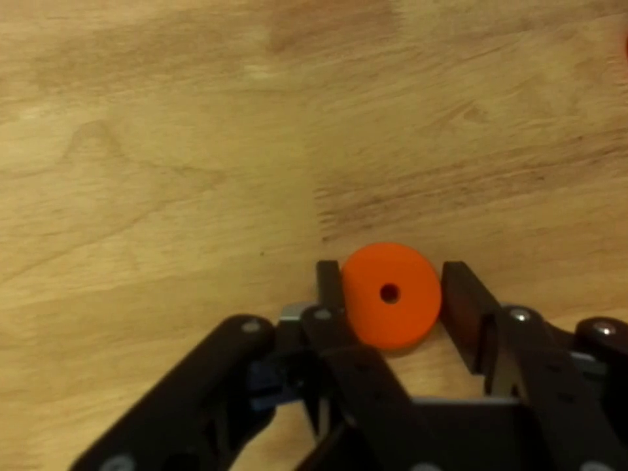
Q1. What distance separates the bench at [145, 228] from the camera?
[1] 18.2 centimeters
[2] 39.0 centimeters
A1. [1]

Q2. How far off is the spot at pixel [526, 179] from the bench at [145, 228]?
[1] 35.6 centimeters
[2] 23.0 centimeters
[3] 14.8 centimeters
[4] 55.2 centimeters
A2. [3]

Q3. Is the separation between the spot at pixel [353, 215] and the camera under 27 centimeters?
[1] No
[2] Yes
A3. [2]

